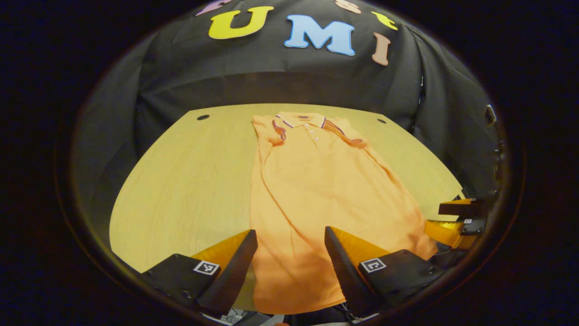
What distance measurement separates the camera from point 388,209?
0.745 ft

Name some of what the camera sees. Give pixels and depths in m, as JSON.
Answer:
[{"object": "orange polo shirt", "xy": [316, 190], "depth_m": 0.261}, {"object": "wooden table", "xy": [181, 181], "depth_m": 0.251}]

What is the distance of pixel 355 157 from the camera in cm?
35.0

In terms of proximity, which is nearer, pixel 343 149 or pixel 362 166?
pixel 362 166

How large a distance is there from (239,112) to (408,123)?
3.674ft

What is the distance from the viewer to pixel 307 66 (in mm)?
563

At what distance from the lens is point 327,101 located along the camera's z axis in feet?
2.313

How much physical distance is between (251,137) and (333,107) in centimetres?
53.3

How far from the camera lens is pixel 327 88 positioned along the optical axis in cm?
65.5

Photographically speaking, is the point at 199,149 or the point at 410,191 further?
the point at 199,149

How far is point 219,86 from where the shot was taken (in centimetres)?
58.8

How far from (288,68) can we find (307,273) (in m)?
0.837

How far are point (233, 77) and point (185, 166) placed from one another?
589 millimetres

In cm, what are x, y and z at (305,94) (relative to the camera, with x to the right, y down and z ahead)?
(8.6, -43.2, 67.5)

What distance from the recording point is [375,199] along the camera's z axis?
9.71 inches

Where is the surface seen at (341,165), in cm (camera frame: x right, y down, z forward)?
(12.0, -0.4, 31.9)

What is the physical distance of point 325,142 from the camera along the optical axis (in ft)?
1.289

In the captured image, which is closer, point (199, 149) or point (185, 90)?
point (199, 149)
